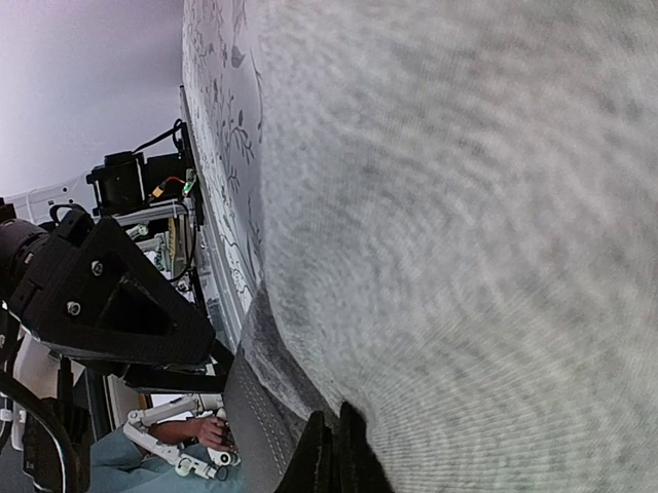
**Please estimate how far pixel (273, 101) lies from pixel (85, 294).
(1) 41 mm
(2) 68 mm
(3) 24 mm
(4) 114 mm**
4

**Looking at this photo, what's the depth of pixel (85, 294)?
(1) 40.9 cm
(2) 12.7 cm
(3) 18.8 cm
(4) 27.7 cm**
2

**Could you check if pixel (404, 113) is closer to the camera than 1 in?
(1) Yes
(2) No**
2

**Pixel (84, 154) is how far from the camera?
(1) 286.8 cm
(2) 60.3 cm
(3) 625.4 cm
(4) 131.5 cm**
2

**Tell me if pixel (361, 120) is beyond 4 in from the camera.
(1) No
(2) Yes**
1

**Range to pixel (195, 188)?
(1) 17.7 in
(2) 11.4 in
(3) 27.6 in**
1

